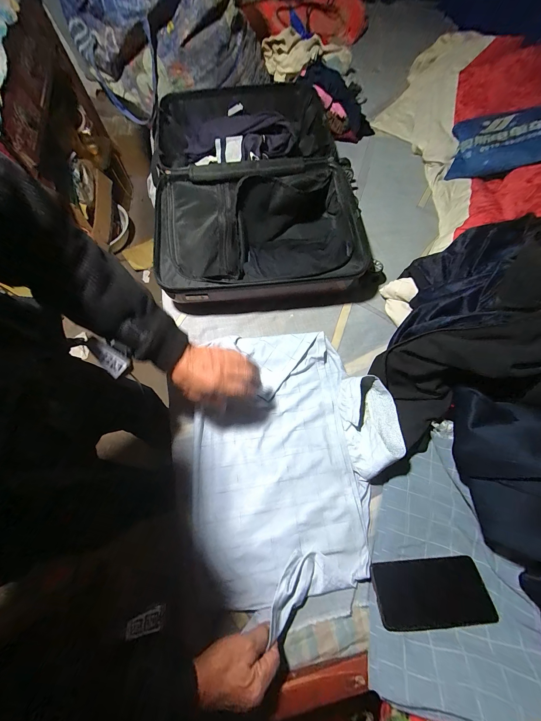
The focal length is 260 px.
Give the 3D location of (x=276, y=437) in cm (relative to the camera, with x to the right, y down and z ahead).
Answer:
(1.2, 15.6, 52.1)

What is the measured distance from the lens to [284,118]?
76.8 cm

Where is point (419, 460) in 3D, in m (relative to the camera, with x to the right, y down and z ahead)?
(0.280, 0.187, 0.482)

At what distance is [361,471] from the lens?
1.565 feet

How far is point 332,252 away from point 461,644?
2.423 ft

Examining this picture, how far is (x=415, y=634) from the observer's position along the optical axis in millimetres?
374

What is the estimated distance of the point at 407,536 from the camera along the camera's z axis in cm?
43.7

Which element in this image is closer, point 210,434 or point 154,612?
point 154,612

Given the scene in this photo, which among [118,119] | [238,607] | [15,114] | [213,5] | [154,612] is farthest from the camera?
[118,119]

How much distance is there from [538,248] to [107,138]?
2247 millimetres

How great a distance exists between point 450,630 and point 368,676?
0.14m

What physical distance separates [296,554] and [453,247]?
0.68 metres

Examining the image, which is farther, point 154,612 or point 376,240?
point 376,240

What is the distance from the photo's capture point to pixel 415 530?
0.44 m

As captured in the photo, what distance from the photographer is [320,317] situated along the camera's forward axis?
25.14 inches

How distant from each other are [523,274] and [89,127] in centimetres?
218.4

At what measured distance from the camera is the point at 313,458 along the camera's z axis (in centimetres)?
50.4

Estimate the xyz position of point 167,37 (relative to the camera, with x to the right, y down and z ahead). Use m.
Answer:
(-0.285, -0.896, 0.713)

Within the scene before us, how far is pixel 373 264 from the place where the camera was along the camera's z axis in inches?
25.44

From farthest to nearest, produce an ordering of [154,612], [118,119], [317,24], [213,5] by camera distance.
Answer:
[118,119] > [317,24] > [213,5] > [154,612]

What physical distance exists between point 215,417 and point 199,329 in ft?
0.72

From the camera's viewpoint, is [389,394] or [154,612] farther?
[389,394]

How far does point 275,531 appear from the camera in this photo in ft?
1.48
